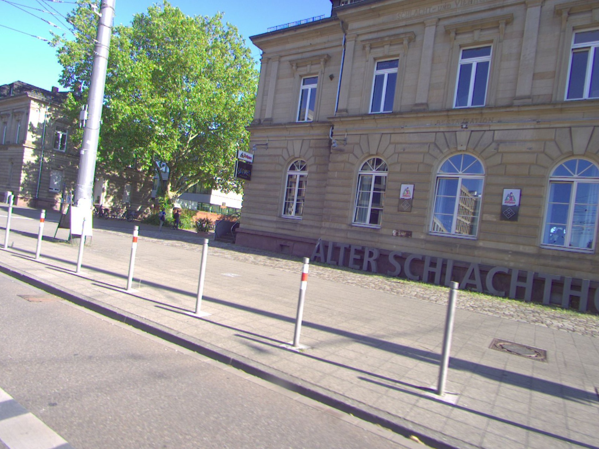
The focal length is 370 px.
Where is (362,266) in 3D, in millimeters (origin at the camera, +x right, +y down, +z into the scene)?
(2526, 1592, 14549)

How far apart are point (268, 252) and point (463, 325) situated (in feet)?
38.5

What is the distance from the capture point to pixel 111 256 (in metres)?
10.6

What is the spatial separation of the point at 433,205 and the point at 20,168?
37334mm

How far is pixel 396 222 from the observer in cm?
1376

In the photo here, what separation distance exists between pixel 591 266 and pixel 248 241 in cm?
1365

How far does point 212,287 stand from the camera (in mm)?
7841

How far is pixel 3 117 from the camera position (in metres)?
37.8

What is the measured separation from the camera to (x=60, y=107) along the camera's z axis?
118ft

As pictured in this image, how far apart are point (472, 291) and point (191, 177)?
34188 millimetres

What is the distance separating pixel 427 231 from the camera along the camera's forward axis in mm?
13114

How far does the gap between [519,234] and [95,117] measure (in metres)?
13.9

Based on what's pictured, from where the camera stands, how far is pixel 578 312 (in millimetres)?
10059

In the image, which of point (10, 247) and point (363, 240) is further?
point (363, 240)

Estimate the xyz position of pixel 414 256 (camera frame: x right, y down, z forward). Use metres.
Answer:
(4.01, 1.09, 12.75)

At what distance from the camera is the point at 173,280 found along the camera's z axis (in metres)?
8.17

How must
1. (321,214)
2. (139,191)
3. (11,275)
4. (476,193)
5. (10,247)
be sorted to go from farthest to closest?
(139,191), (321,214), (476,193), (10,247), (11,275)

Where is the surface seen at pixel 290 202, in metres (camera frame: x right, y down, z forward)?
(-0.41, -1.00, 17.61)

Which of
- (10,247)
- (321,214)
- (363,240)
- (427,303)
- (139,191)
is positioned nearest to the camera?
(427,303)

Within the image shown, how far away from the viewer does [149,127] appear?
103 feet

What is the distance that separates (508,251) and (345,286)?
5.71 metres
